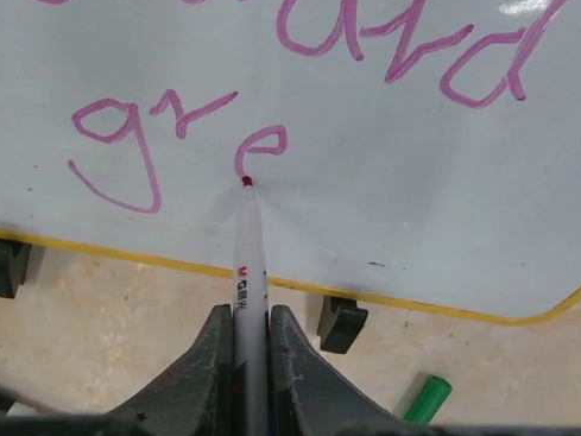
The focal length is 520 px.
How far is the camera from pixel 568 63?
14.2 cm

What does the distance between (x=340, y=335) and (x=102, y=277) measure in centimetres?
11.5

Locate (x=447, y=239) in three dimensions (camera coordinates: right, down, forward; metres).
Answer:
(0.061, 0.009, 0.203)

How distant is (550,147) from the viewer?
0.541 feet

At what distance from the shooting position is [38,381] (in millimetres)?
236

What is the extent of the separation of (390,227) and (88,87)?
4.61 inches

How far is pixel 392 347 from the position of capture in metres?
0.261

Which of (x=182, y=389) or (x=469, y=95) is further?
(x=469, y=95)

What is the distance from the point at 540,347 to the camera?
0.894 feet

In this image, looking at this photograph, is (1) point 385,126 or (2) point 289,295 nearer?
(1) point 385,126

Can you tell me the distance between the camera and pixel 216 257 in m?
0.219

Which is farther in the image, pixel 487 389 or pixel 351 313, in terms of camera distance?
pixel 487 389

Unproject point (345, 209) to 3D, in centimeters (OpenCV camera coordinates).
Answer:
(2.0, -0.3, 19.2)

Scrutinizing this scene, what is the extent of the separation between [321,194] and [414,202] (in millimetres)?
34

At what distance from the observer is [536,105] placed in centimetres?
15.3

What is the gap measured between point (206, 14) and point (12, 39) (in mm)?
57

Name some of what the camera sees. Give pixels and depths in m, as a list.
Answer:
- white marker (246,253): 0.156 m

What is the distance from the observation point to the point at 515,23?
134 millimetres
